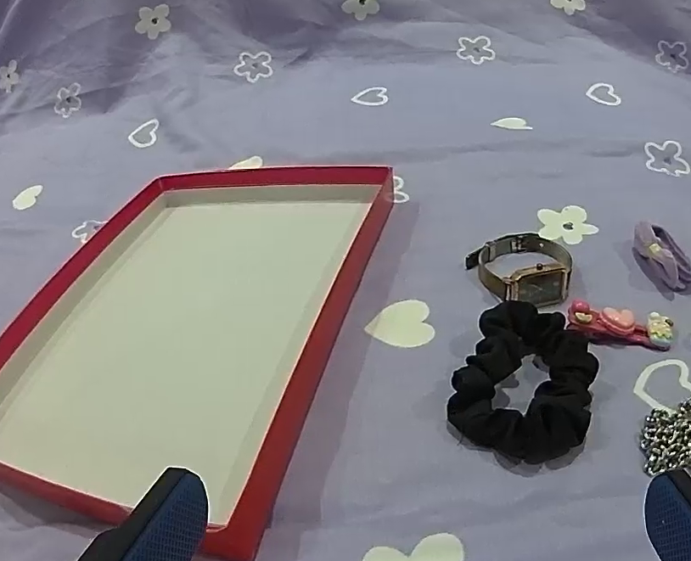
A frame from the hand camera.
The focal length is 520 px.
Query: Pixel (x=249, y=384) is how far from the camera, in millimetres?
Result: 258 millimetres
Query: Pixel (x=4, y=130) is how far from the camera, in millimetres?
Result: 560 millimetres
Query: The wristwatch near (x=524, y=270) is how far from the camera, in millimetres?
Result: 273 millimetres
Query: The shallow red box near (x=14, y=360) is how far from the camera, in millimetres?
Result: 289 millimetres
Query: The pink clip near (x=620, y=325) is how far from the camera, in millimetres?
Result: 238 millimetres
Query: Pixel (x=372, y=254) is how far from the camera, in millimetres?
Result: 336 millimetres
